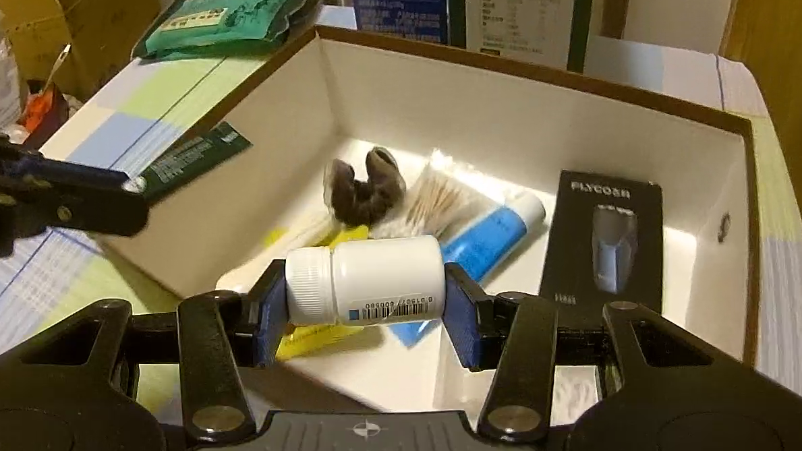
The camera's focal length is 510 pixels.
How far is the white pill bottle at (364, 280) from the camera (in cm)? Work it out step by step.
Physical size ≈ 2.4 cm
Edge pixels: (361, 240), (368, 325)
Apparent size = √((368 - 361)² + (325 - 240)²) = 85 px
Depth = focal length × physical size / apparent size = 510 × 2.4 / 85 = 14.4 cm
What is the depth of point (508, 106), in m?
0.359
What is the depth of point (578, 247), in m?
0.300
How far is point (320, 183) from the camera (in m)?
0.438
